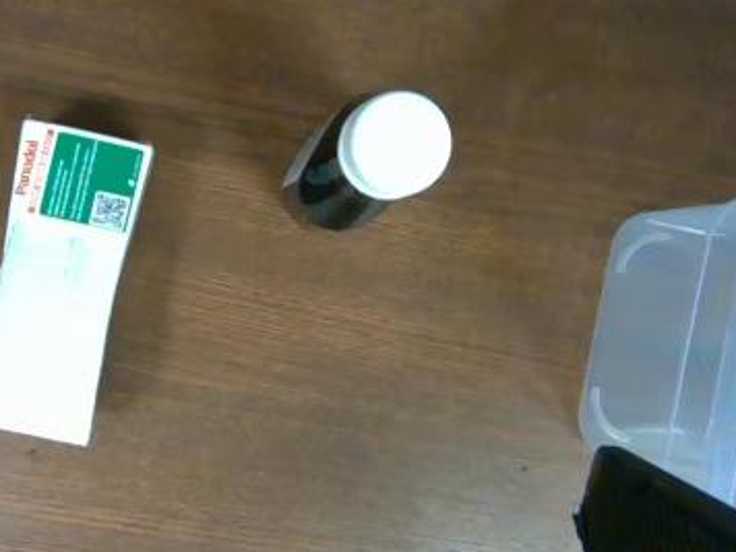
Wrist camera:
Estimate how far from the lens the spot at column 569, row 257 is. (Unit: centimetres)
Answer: 33.1 centimetres
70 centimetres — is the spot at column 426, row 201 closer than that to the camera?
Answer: yes
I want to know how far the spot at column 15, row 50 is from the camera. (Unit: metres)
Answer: 0.264 metres
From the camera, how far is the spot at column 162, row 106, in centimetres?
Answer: 28.1 centimetres
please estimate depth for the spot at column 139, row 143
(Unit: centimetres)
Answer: 27.9 centimetres
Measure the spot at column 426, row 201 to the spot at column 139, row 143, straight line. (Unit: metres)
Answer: 0.131 metres
